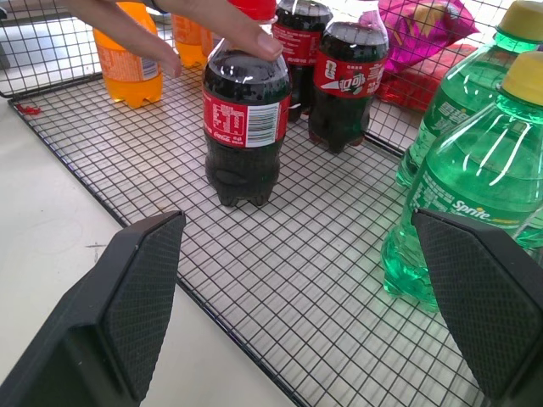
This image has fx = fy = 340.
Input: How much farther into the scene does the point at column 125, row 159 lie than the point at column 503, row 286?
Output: 248 millimetres.
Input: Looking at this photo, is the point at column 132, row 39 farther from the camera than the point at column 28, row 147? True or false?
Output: False.
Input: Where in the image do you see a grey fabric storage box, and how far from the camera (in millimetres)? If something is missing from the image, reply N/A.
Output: N/A
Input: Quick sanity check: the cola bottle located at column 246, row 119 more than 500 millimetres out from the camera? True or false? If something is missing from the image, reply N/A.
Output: False.
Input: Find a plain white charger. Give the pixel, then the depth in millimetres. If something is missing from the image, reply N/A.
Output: N/A
